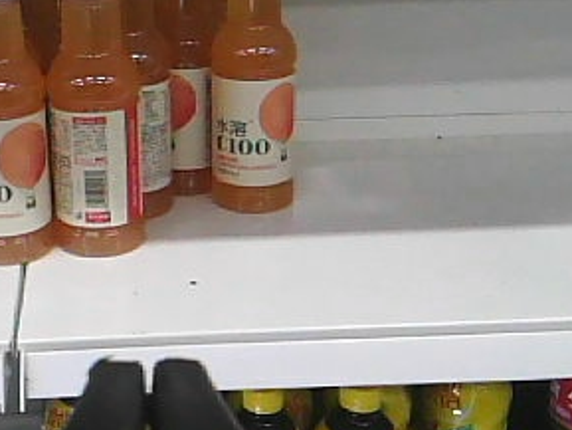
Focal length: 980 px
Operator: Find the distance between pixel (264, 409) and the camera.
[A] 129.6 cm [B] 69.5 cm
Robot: B
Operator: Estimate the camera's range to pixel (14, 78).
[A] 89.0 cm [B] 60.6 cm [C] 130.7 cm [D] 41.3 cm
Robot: B
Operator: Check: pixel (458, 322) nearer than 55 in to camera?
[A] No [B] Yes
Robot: B
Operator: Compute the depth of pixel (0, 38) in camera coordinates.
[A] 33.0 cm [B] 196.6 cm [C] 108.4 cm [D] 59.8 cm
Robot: D
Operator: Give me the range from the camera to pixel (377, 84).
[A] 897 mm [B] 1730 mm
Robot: A
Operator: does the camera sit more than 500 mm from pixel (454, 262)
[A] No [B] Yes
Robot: B
